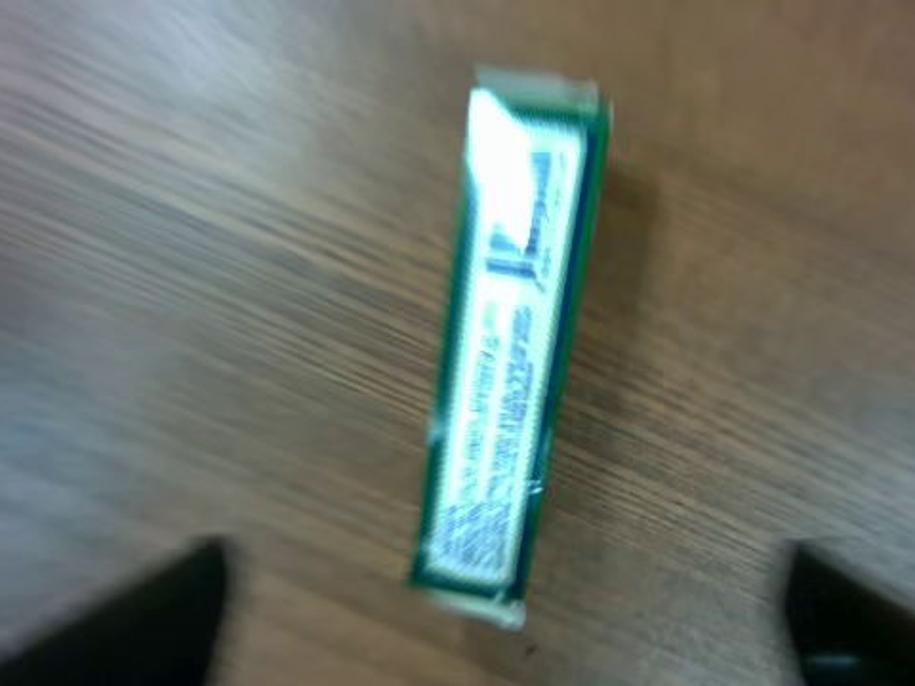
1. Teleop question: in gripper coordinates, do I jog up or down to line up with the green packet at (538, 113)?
Up
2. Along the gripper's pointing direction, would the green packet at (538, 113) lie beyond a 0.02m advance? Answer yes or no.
Yes
